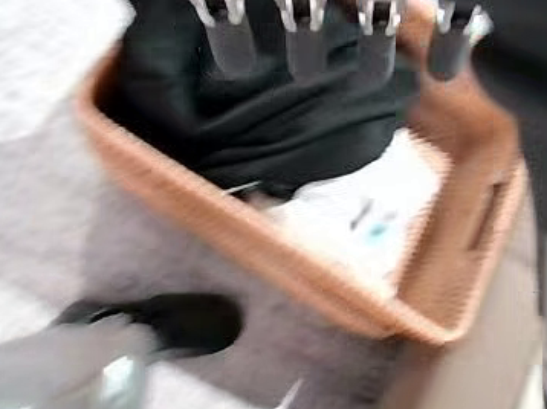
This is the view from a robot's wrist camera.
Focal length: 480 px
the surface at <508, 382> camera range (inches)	17.3
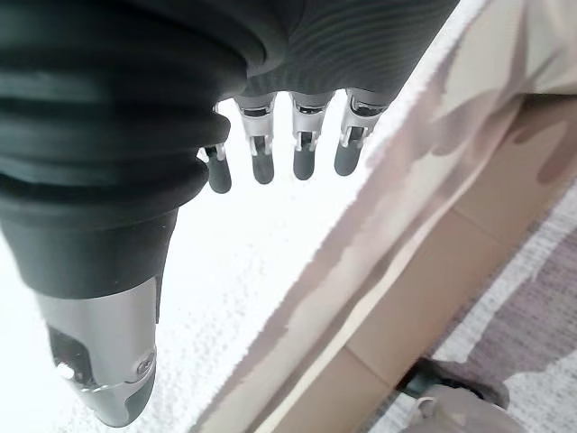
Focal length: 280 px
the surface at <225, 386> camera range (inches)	11.5
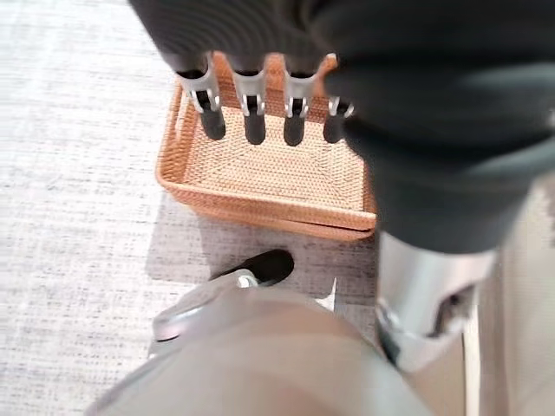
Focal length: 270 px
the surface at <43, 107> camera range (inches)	23.5
